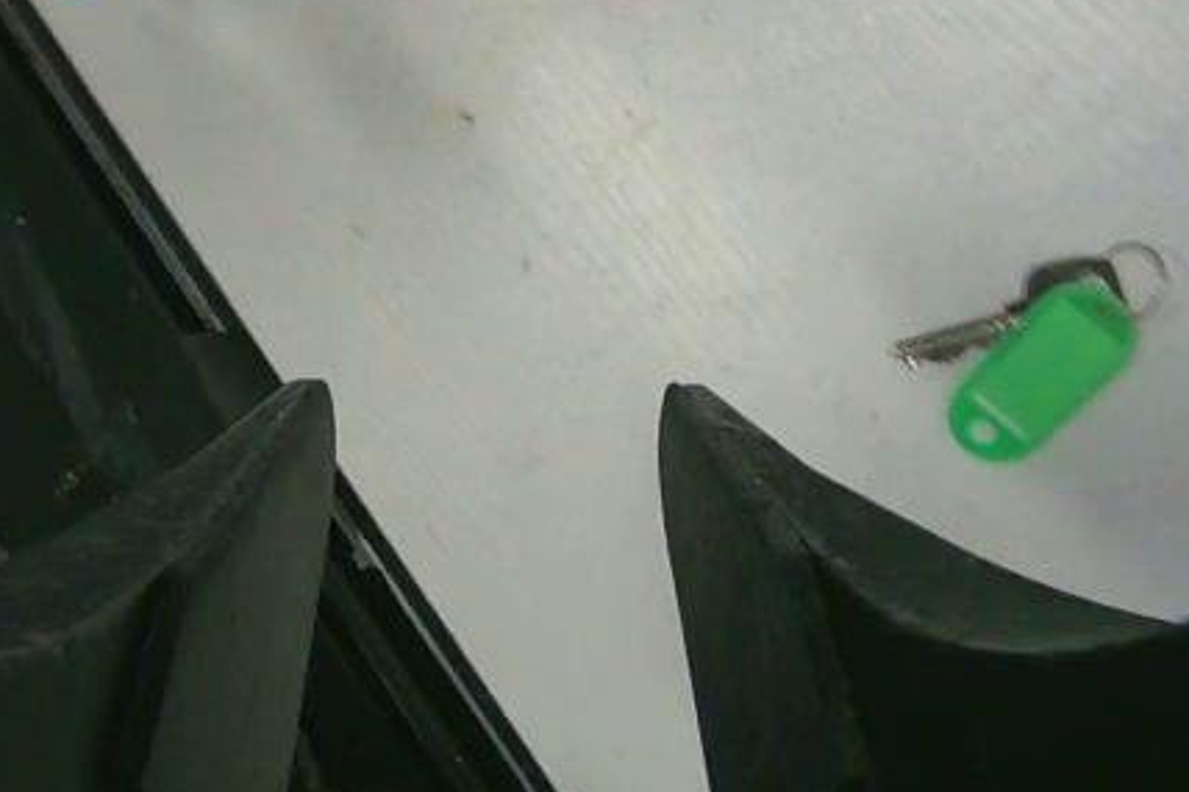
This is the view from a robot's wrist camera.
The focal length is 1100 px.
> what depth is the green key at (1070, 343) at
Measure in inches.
Approximately 9.6 in.
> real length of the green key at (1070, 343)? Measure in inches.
Roughly 1.9 in.
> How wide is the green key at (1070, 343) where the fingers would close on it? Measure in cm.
Around 2.2 cm across.
